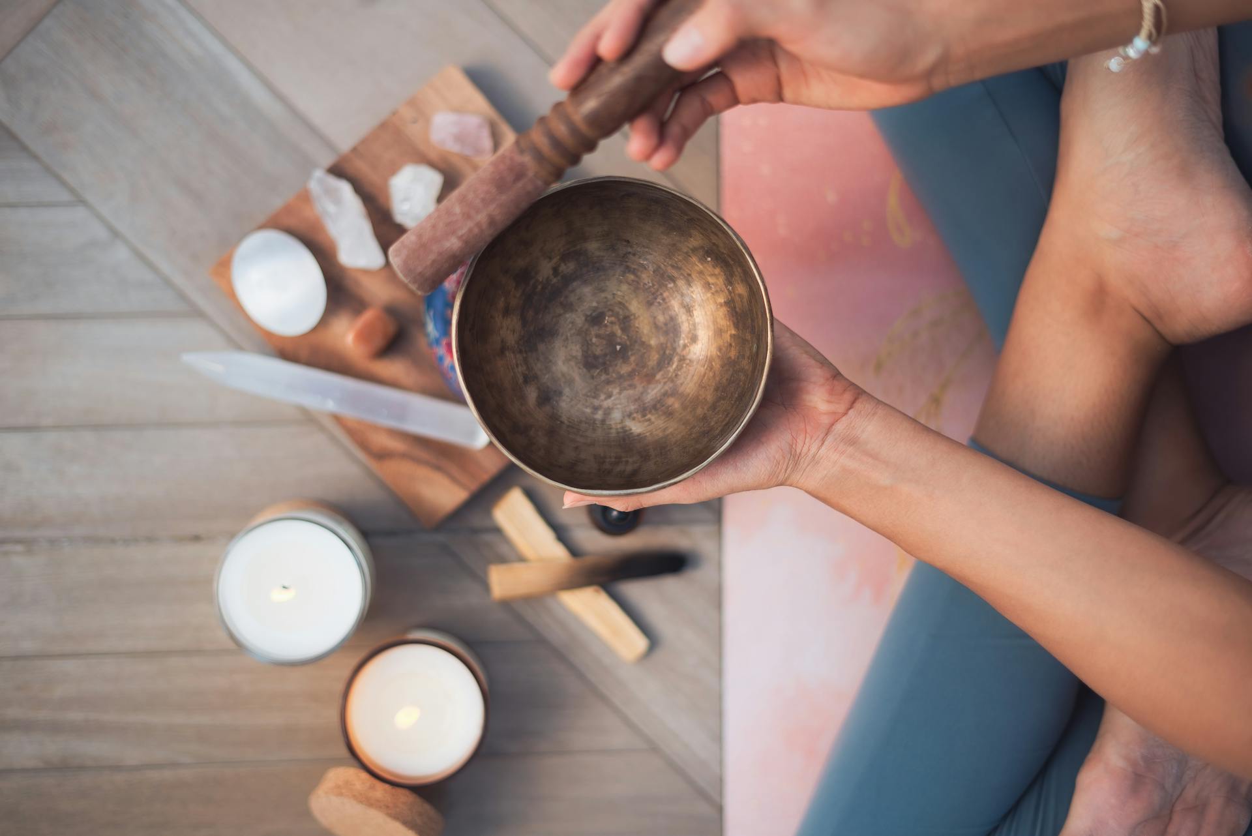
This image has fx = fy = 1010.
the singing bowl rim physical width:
129 mm
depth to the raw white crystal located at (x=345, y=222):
524 mm
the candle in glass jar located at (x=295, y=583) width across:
84 mm
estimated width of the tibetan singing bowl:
139 mm
